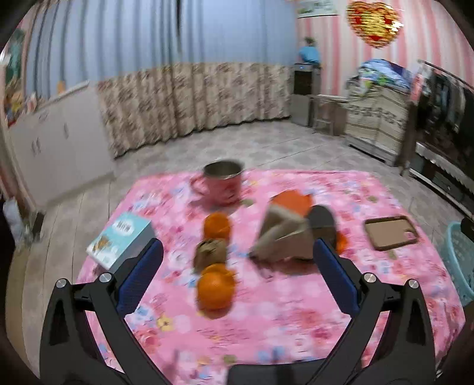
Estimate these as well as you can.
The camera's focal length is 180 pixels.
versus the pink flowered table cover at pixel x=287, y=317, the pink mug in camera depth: farther
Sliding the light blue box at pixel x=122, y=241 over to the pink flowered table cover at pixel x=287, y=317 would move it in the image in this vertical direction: down.
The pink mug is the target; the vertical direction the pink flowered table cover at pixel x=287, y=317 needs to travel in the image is up.
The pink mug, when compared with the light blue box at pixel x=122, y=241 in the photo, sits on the right.
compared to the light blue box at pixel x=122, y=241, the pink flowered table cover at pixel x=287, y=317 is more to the right in this shot.
